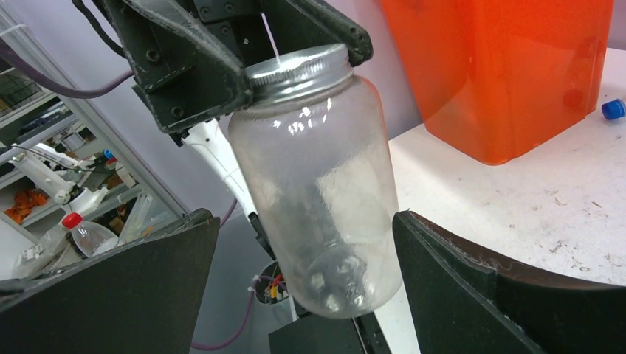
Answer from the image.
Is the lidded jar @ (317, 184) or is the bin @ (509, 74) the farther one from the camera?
the bin
